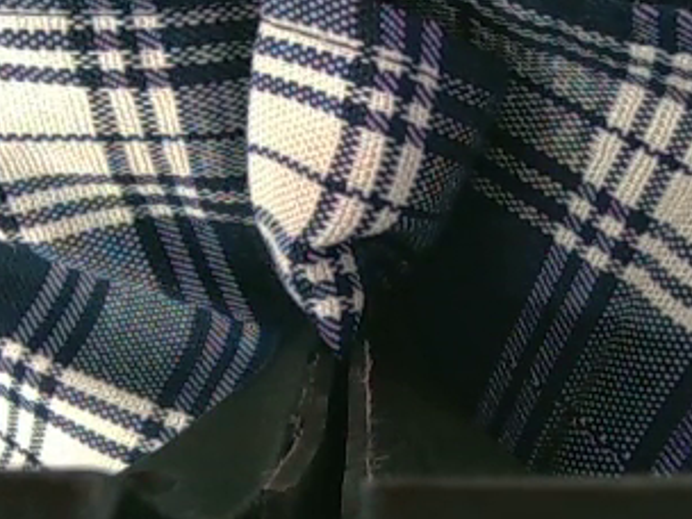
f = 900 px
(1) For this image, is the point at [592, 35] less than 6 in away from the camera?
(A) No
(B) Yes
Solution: (B) Yes
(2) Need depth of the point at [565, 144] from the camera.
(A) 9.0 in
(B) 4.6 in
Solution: (B) 4.6 in
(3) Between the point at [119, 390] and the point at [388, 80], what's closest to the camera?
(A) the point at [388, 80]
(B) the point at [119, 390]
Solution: (A) the point at [388, 80]
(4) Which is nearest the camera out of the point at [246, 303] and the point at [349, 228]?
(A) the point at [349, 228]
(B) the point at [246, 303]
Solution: (A) the point at [349, 228]
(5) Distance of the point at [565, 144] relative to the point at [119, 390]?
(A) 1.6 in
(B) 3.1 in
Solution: (B) 3.1 in
